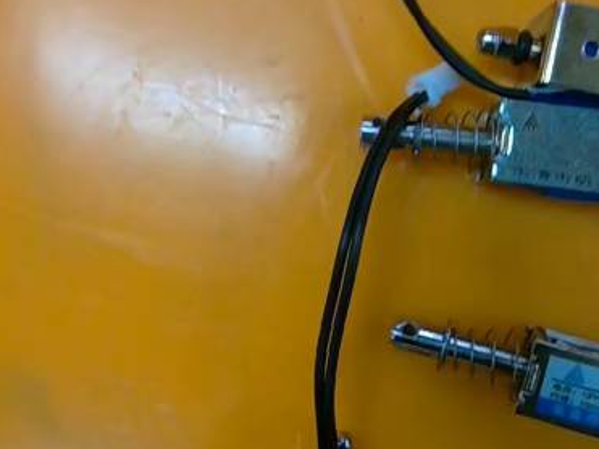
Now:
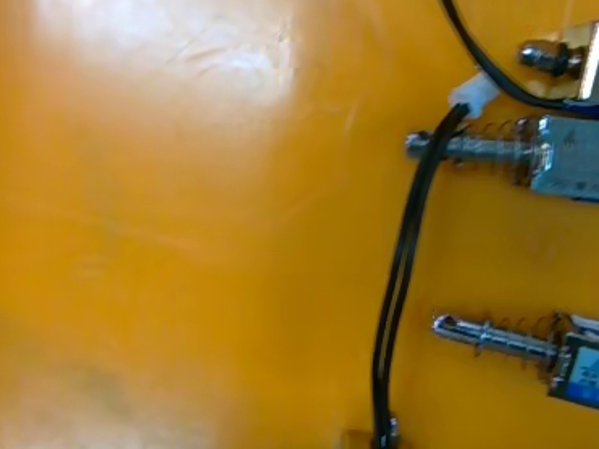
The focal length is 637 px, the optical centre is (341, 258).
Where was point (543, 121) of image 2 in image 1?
[502, 106]
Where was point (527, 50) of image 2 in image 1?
[486, 37]
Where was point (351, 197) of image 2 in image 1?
[305, 195]
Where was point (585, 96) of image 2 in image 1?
[546, 80]
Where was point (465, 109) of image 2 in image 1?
[423, 96]
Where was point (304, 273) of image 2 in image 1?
[253, 276]
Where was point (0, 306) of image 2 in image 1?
out of view
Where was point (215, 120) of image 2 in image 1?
[165, 110]
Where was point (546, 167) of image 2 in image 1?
[506, 152]
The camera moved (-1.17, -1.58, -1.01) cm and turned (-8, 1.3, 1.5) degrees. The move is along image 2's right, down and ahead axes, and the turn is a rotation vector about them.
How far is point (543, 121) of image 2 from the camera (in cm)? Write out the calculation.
Same point in image 1: (502, 106)
Lens distortion: small
With the camera's turn undone = (502, 106) rotated by (8, -1.3, -1.5) degrees = (488, 5)
Shift in y = 5 - 121 = -116 px
Pixels from centre = 5 - 258 = -253 px
Depth = (focal length · move down - pixels from centre · move ahead) / shift = (637 · (-1.58) - (-253) · (-1.01)) / (-116) = (-1006.46 - 255.53) / (-116) = -1261.99 / (-116) = 10.9 cm
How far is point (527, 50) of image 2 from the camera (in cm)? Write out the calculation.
Same point in image 1: (486, 37)
Lens distortion: small
With the camera's turn undone = (486, 37) rotated by (8, -1.3, -1.5) degrees = (472, -71)
Shift in y = -71 - 50 = -121 px
Pixels from centre = -71 - 258 = -329 px
Depth = (focal length · move down - pixels from centre · move ahead) / shift = (637 · (-1.58) - (-329) · (-1.01)) / (-121) = (-1006.46 - 332.29) / (-121) = -1338.75 / (-121) = 11.1 cm
